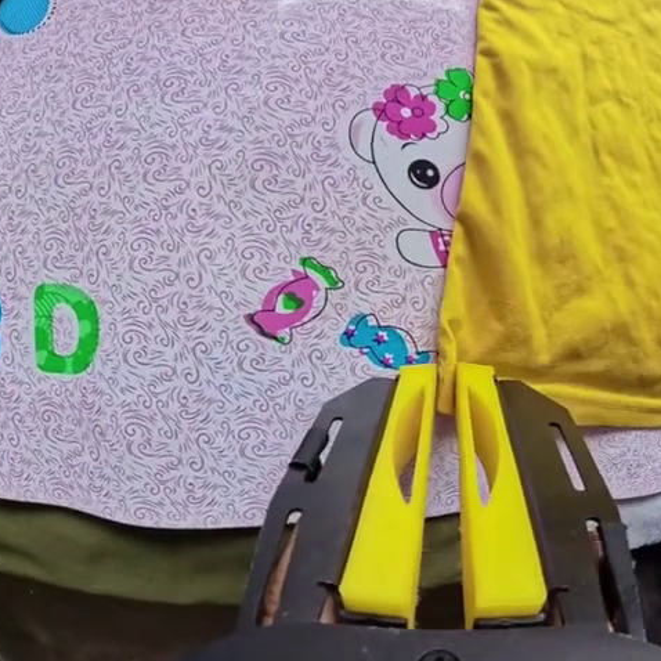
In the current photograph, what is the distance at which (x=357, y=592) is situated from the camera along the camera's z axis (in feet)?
0.193

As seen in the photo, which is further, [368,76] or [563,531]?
[368,76]

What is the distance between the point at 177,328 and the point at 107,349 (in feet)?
0.108

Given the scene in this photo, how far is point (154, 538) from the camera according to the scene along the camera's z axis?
0.523ft

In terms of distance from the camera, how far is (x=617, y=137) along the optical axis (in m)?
0.165

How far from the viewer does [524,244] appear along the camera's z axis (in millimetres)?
164

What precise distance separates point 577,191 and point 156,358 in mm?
208

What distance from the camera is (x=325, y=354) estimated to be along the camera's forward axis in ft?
0.535

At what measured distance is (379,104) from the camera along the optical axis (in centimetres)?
15.9

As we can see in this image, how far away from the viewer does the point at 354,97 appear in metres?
0.157

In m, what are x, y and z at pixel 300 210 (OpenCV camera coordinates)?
(-0.013, -0.049, 0.158)

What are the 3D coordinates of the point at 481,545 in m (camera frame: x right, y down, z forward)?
(0.027, 0.040, 0.062)

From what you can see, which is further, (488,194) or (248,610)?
(488,194)

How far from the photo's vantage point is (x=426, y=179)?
0.536 feet

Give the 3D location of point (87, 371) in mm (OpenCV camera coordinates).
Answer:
(-104, 14, 151)

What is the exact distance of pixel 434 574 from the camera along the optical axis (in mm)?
178

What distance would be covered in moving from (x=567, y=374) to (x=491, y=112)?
0.138 metres

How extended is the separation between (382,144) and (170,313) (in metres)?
0.111

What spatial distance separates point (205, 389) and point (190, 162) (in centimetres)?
9.1

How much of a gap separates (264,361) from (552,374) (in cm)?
13.8

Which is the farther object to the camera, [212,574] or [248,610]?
[212,574]
